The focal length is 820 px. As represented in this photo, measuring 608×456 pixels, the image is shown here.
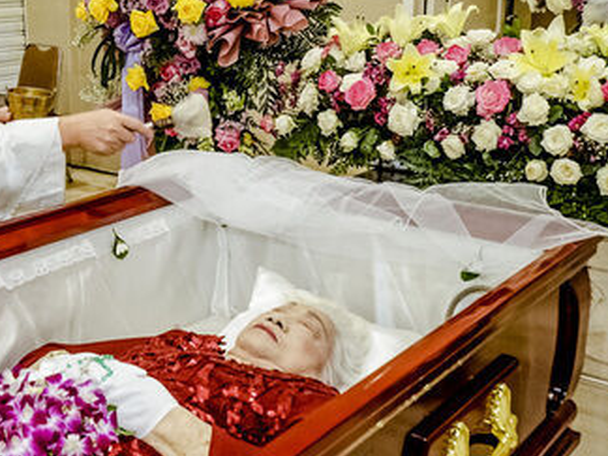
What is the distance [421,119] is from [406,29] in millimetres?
296

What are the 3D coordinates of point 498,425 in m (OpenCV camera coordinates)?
(0.34, 0.35, 1.54)

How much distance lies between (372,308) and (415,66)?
0.67m

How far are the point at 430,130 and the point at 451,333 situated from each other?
1.04 meters

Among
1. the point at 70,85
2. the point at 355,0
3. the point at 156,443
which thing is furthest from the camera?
the point at 70,85

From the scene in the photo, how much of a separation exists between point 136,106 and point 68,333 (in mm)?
659

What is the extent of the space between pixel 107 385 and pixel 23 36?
5088 mm

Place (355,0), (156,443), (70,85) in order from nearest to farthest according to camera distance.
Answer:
1. (156,443)
2. (355,0)
3. (70,85)

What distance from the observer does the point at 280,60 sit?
87.3 inches

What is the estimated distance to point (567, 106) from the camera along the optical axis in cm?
219

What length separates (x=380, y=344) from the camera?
2.08m

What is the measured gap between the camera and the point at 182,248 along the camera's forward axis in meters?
2.30

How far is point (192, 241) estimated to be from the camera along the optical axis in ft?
7.68

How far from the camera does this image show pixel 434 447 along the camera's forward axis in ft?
4.27

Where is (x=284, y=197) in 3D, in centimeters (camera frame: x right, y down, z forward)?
(-5, -8, 210)

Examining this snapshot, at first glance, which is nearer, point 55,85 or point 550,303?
point 550,303

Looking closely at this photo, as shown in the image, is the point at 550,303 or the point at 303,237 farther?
the point at 303,237

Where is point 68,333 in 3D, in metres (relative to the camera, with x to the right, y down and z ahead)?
(-0.57, 0.26, 1.95)

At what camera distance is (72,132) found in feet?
6.13

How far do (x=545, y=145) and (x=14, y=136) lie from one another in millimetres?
1291

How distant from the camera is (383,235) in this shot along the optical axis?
2.06 meters

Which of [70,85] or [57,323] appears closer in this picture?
[57,323]

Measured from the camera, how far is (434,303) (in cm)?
222
